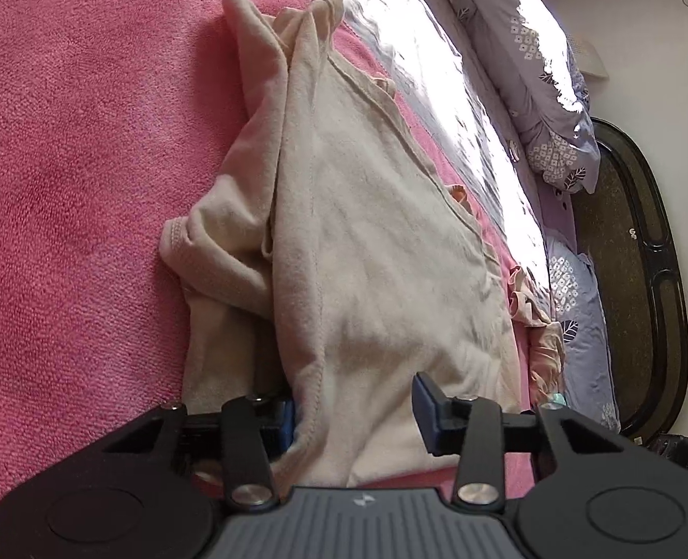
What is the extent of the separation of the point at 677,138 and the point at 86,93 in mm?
1984

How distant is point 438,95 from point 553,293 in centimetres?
85.8

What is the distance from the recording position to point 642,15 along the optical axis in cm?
128.8

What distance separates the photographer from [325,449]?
0.477 ft

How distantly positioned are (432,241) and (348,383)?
151 mm

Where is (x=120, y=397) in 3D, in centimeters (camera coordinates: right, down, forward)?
(-6.2, 3.2, 9.1)

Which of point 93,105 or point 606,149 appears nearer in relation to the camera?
point 93,105

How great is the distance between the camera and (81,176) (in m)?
0.091

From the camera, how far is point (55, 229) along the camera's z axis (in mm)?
83

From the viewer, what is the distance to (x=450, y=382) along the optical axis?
0.269 meters

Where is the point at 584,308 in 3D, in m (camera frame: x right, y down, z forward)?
(0.749, 0.087, 1.039)

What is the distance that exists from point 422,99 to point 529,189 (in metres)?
0.821

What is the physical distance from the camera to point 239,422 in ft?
0.284

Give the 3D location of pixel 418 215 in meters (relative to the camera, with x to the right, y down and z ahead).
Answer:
(0.051, -0.045, 0.263)

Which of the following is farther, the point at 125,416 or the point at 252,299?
the point at 252,299

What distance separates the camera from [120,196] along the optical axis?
0.335 feet

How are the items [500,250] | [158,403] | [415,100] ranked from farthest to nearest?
[500,250]
[415,100]
[158,403]

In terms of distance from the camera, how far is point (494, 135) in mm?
750

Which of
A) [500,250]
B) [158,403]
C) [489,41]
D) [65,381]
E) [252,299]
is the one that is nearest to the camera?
[65,381]

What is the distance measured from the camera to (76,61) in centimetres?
8.8

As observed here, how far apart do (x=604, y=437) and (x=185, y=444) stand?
3.93 inches

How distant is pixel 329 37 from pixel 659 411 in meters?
1.581

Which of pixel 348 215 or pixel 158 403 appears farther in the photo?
pixel 348 215
